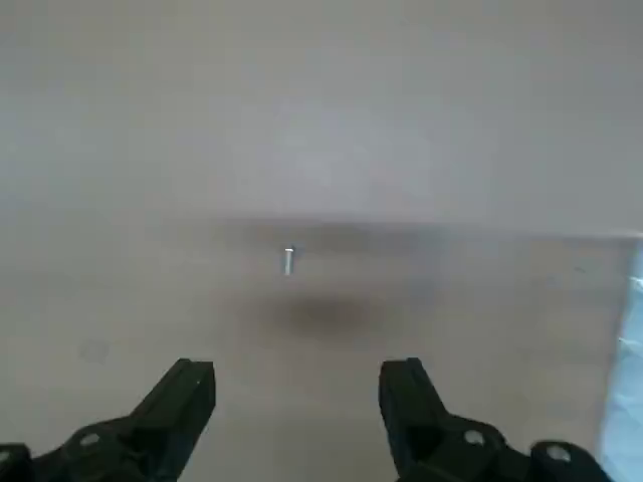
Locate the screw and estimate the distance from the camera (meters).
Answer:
(289, 261), 0.382 meters

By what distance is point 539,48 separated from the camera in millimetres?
347

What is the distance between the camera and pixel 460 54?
350 mm

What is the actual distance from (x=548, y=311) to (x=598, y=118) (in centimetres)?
18.6

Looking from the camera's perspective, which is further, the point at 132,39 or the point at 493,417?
the point at 493,417

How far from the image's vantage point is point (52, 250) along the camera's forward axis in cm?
39.0

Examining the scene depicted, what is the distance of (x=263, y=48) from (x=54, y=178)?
0.789 feet

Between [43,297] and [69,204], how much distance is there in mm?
103

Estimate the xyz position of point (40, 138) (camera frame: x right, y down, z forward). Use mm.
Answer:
(-276, -104, 375)

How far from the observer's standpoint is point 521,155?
1.184 ft

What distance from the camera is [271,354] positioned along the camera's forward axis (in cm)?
39.6

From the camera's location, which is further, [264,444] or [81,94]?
[264,444]

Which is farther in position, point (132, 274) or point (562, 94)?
point (132, 274)

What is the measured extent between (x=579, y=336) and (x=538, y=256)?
0.306ft

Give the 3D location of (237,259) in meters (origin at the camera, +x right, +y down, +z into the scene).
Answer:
(-0.086, 0.014, 0.384)

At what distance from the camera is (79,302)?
1.300ft

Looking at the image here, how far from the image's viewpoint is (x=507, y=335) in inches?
15.14

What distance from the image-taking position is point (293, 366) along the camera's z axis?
397 millimetres
